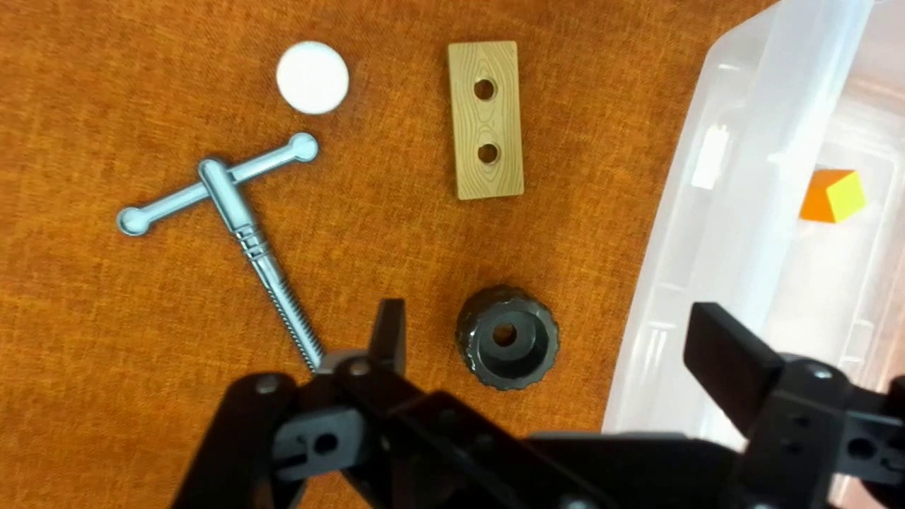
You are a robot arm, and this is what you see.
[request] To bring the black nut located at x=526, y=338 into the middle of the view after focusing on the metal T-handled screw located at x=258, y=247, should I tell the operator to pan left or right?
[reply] Right
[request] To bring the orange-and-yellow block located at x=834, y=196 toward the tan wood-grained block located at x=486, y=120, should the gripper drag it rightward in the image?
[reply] No
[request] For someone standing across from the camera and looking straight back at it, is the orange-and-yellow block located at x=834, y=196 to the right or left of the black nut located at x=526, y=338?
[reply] Left
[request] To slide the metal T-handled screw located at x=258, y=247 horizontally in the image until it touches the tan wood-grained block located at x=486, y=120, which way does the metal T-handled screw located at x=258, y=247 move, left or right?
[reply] Right
